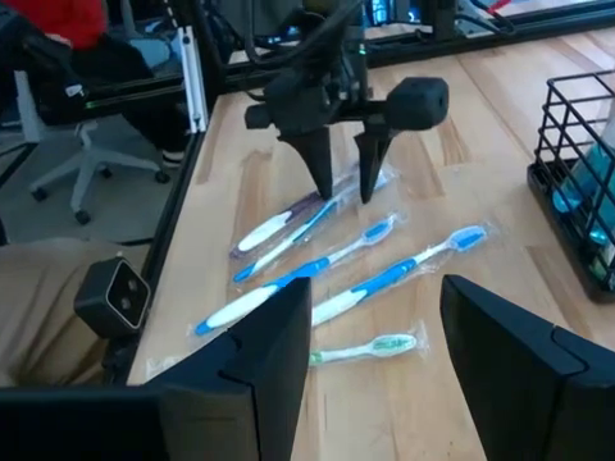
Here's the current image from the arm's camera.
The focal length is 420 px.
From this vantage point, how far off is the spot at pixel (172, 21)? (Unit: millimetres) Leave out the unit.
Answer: 606
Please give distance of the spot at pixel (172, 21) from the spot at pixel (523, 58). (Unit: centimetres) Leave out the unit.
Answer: 50
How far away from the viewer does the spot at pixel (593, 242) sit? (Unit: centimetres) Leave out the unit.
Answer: 28
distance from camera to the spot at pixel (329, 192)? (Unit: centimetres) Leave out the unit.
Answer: 41
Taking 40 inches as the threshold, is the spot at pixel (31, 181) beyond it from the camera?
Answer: Yes
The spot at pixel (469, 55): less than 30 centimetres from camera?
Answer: No
